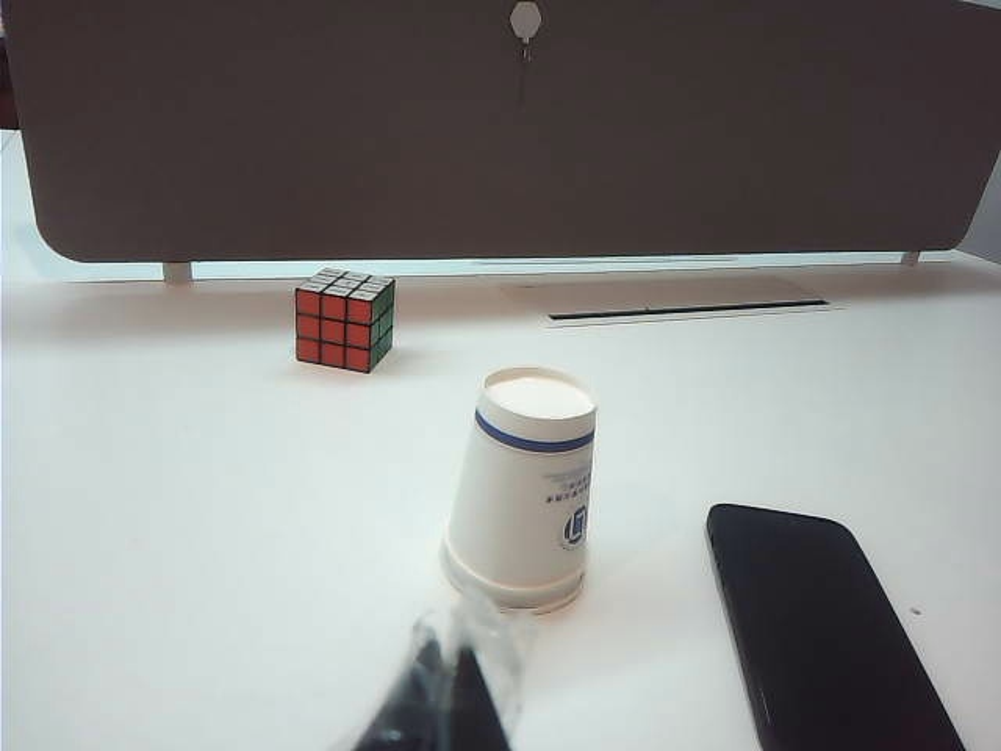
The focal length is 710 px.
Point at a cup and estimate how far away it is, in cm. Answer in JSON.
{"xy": [516, 535], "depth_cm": 30.9}
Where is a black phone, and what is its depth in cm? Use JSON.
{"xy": [835, 679], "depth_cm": 30.2}
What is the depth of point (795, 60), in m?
0.80
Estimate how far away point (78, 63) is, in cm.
53.1
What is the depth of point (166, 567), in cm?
32.4
